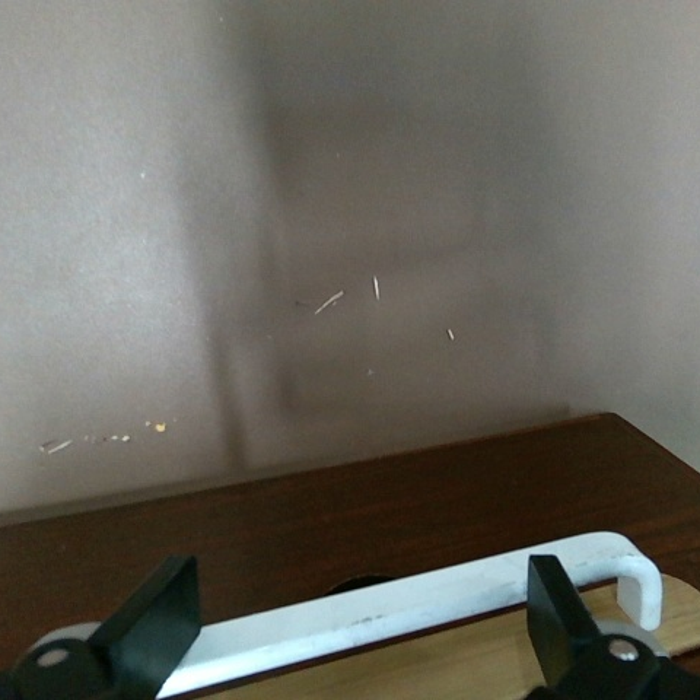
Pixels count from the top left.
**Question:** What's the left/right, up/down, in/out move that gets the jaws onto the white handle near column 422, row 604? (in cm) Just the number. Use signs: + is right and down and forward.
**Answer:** +1.7, +0.3, -1.3

